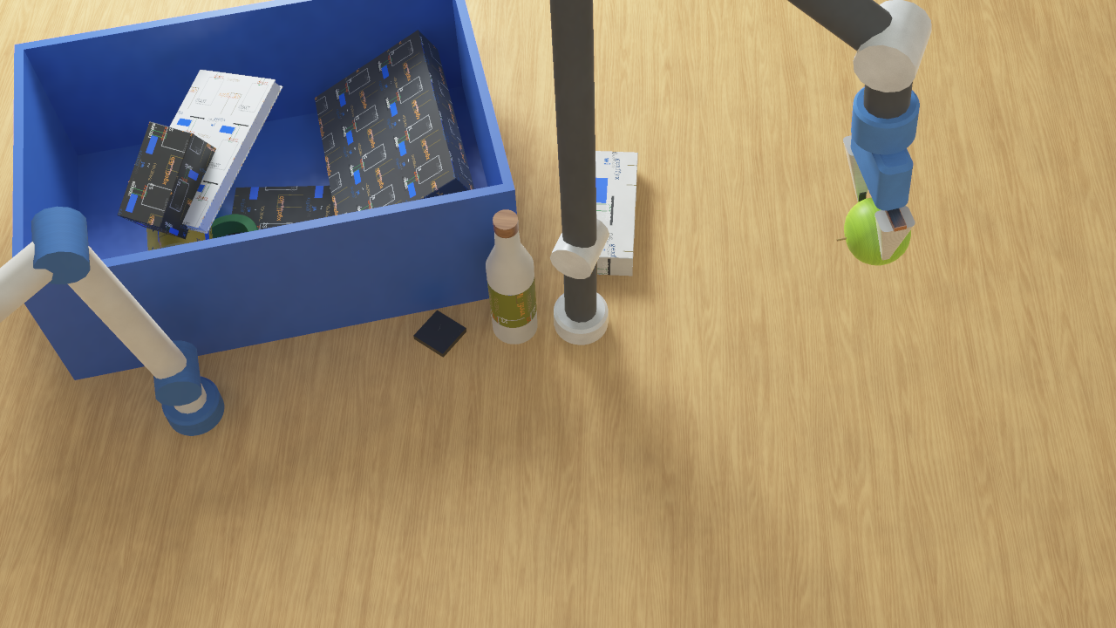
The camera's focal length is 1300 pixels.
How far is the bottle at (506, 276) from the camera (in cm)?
161.1
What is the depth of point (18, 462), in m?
1.640
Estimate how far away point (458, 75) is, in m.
1.950
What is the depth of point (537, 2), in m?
2.071
